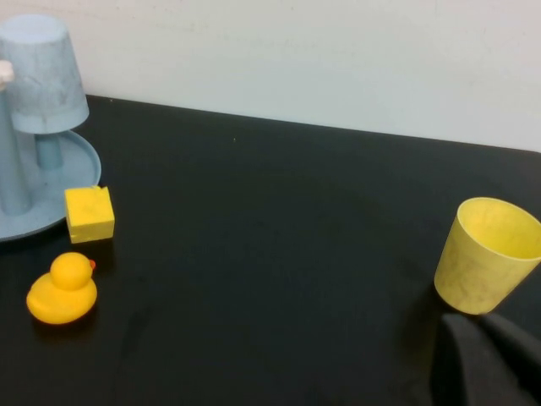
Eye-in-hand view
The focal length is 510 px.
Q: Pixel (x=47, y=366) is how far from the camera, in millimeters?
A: 311 mm
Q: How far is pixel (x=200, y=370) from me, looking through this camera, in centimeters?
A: 32.7 cm
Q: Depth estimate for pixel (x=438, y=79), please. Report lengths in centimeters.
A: 55.2 cm
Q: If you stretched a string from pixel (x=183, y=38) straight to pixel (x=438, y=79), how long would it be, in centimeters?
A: 27.2 cm
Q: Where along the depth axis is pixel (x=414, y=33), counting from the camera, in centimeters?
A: 51.8 cm
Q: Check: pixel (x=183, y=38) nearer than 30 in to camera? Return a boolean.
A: true
